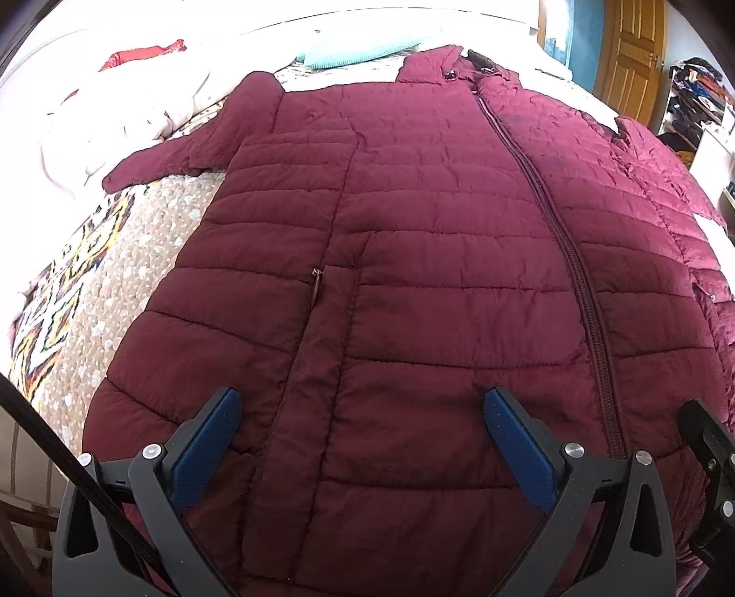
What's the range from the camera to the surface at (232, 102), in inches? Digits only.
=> 10.4
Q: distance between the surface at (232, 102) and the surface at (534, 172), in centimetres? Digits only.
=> 33.9
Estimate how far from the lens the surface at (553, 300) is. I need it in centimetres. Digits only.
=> 12.4
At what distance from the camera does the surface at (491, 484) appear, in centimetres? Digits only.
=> 8.1
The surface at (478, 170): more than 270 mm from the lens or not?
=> No.
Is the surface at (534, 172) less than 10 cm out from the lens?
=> No.
